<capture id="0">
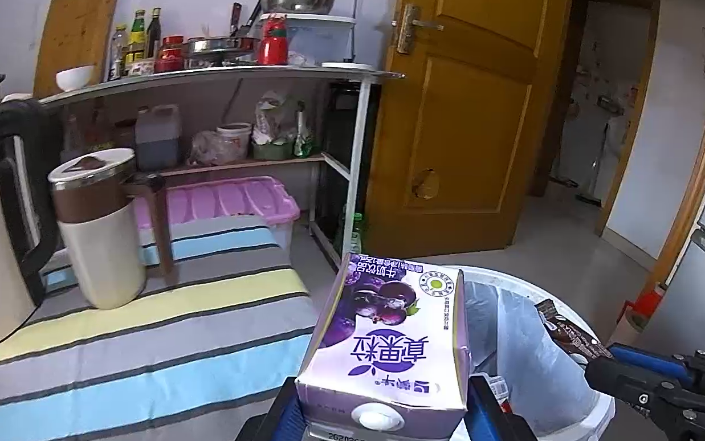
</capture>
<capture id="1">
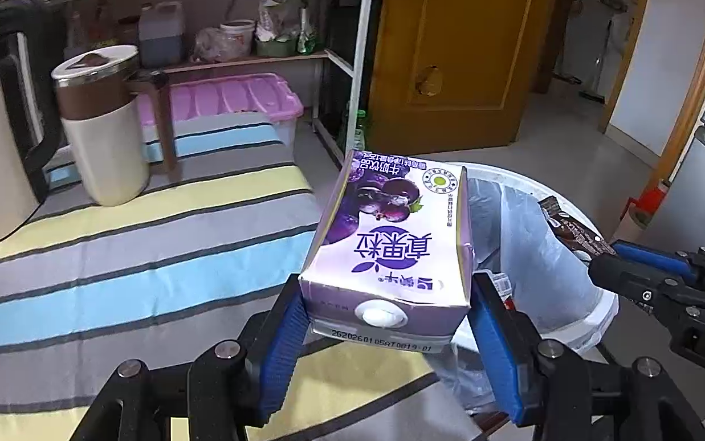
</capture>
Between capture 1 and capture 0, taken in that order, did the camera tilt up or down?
up
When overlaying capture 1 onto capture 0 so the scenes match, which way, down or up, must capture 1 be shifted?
down
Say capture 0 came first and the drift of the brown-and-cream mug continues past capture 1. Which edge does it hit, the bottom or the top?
the top
